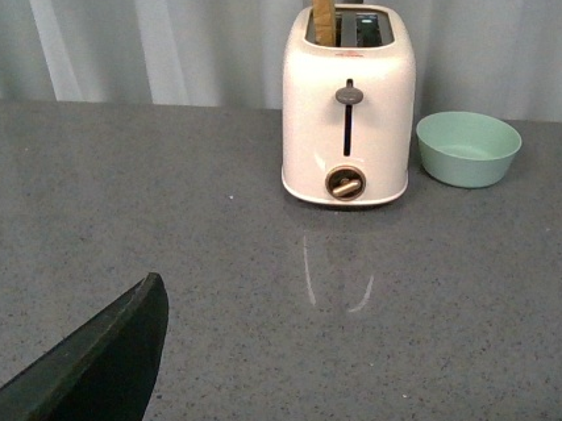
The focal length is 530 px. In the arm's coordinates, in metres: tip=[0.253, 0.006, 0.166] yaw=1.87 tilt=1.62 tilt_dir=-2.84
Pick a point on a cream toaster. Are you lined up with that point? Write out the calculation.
Cream toaster: pixel (349, 91)
Going straight down, the gripper lands: below the image
Error right in the image ≈ 0.017 m
Error up in the image ≈ 0.359 m
Image right, in the arm's axes = (cos(yaw), sin(yaw)) = (cos(1.87), sin(1.87)) = (-0.295, 0.956)
Image up, in the arm's axes = (-sin(yaw), cos(yaw)) = (-0.956, -0.295)
Move = error right · image right + error up · image up = 0.017 · (-0.295, 0.956) + 0.359 · (-0.956, -0.295) = (-0.348, -0.090) m
Goal = tip + move = (0.253, 0.006) + (-0.348, -0.090) = (-0.095, -0.084) m
Length of the move = √((-0.348)² + (-0.090)²) = 0.359 m
Lined up (within 0.02 m)? 0.359 ≥ 0.02, so no
